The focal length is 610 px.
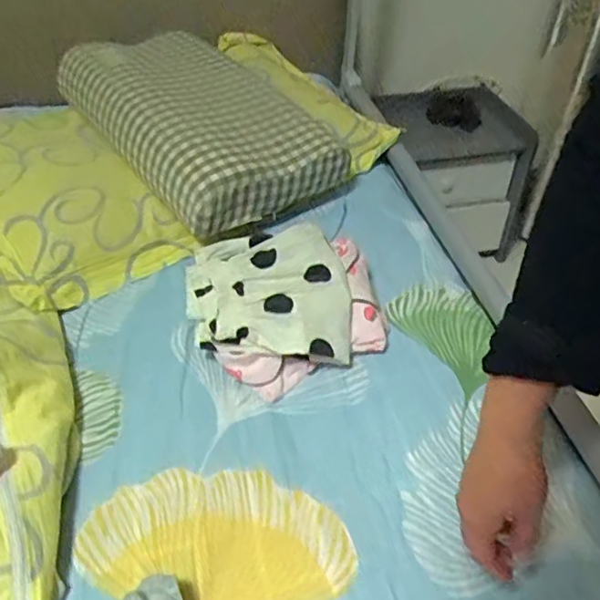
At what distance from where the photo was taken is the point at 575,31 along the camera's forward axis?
1.369 meters

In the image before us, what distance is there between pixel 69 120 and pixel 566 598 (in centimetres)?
99.8

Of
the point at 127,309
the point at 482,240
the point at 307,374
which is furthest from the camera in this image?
the point at 482,240

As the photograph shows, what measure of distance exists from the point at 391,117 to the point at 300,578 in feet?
3.868

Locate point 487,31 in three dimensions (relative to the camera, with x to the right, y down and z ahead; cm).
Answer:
(50.8, -72.9, 164.7)

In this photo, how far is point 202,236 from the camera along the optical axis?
0.871 m

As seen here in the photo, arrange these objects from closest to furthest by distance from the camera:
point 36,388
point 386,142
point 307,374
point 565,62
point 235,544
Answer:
point 235,544, point 36,388, point 307,374, point 386,142, point 565,62

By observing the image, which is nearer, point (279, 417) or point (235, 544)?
point (235, 544)

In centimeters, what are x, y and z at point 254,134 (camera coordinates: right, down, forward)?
(-6.8, -25.0, 91.9)

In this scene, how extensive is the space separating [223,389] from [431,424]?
0.250 metres

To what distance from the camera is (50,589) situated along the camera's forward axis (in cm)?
53.6

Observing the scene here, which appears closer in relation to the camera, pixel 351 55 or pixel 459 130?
pixel 351 55

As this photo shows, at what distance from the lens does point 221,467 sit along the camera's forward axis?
662 millimetres

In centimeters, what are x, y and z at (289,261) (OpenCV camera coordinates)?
(-1.3, -4.9, 76.5)

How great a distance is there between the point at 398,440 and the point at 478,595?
17.5cm

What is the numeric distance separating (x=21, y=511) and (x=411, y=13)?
4.280 feet

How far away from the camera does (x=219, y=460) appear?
0.667 metres

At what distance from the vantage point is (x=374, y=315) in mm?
755

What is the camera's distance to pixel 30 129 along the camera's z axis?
1.049 metres

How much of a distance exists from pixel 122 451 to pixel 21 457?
0.110 metres

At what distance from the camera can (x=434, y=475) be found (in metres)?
0.632

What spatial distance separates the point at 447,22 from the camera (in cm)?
153.1
